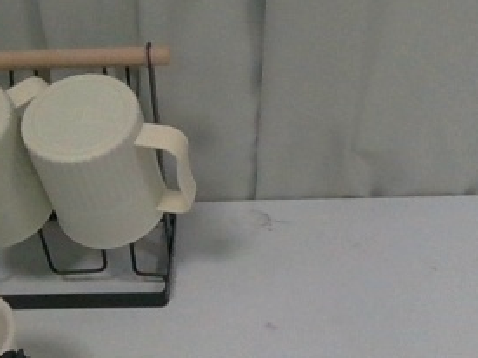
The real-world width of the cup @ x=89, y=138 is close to 0.089 metres.
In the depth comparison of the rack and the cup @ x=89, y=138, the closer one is the cup.
